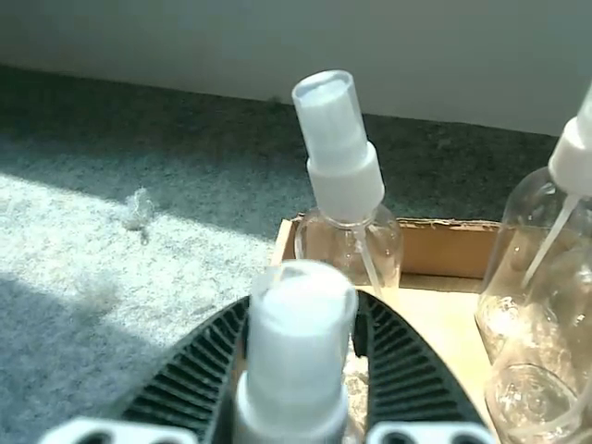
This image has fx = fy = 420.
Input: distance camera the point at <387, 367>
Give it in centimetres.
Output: 9.2 centimetres
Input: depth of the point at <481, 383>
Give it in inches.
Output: 7.8 inches
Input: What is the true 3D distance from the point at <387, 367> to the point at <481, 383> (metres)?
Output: 0.131 metres
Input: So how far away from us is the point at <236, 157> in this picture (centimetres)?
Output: 33.9 centimetres
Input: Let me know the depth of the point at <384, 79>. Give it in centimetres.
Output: 33.7 centimetres
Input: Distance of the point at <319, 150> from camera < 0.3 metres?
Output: yep
